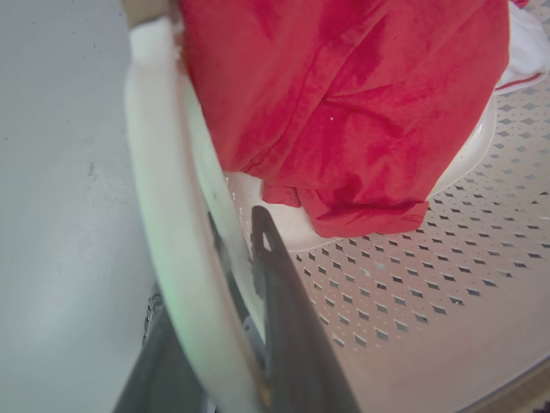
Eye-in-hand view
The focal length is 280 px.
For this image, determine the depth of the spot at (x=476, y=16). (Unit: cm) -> 17.0
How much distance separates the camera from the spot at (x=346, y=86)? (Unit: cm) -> 17.3
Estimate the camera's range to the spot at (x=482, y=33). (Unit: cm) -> 17.7
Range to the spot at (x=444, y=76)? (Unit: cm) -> 18.7
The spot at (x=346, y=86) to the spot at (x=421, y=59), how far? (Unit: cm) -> 4.9
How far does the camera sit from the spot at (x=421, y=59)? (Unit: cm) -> 17.6
